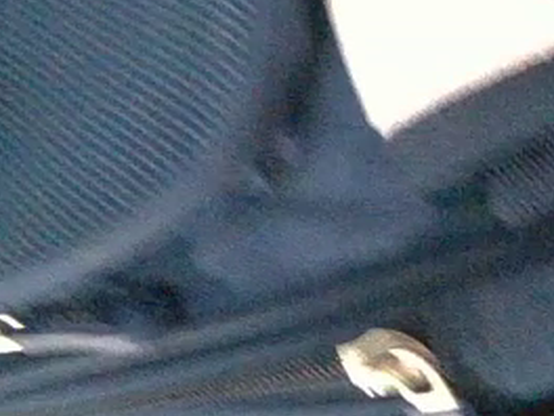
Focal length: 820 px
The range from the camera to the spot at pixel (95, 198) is 14.5 centimeters.
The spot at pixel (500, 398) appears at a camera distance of 13.3 centimeters.
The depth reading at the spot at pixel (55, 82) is 15.3 centimeters.
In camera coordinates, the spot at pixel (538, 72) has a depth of 11.6 centimeters.
